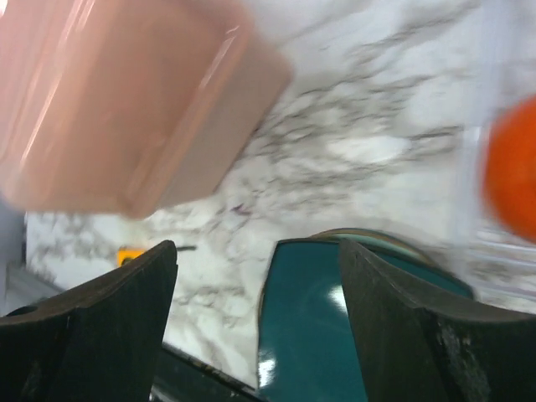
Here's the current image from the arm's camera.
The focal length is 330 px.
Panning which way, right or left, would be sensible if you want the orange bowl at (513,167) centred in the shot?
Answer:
right
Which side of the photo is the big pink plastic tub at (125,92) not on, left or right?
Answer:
right
